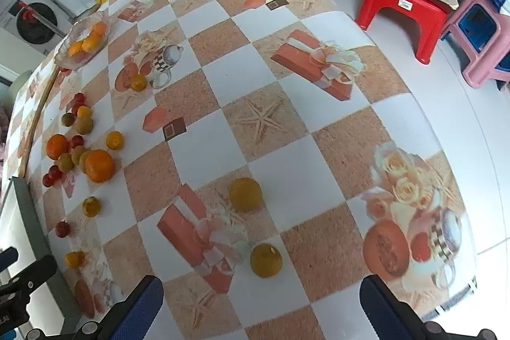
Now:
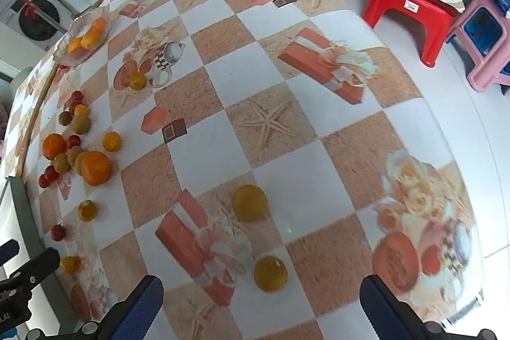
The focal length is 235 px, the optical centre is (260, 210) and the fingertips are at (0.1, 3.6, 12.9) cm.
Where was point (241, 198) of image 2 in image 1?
[238, 190]
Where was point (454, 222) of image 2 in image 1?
[442, 210]
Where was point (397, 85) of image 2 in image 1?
[384, 82]
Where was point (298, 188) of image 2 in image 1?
[290, 180]
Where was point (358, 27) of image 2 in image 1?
[348, 27]
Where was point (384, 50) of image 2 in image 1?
[373, 48]
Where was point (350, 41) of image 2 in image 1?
[340, 41]
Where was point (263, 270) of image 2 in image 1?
[259, 257]
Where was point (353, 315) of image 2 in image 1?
[347, 301]
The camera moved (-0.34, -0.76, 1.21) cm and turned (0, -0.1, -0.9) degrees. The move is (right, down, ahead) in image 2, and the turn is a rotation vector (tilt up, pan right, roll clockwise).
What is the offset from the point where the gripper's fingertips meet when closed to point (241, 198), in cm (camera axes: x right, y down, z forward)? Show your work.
In image 1: (238, 190)
Lens distortion: small
Without the rotation = (238, 190) rotated by (0, 0.1, 0.9) degrees = (239, 190)
Shift in y = 190 - 198 = -8 px, too small to triangulate
Depth ≈ 17.0 cm
Right of the camera = (x - centre x) × depth / focal length = (241 - 260) × 17.0 / 235 = -1.4 cm
Down from the camera = (y - centre y) × depth / focal length = (198 - 210) × 17.0 / 235 = -0.9 cm
Offset = (right, down, depth) - fingertips = (-1.4, -0.9, 17.0) - (0.1, 3.6, 12.9) = (-1.5, -4.5, 4.1) cm
Between the fingers? no
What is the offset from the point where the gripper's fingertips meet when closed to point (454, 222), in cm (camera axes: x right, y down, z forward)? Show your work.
In image 1: (442, 210)
Lens distortion: too large to triangulate
Depth ≈ 15.0 cm
Right of the camera ≈ 16.6 cm
Down from the camera ≈ 1.0 cm
Offset = (right, down, depth) - fingertips = (16.6, 1.0, 15.0) - (0.1, 3.6, 12.9) = (16.5, -2.6, 2.1) cm
Between the fingers? no
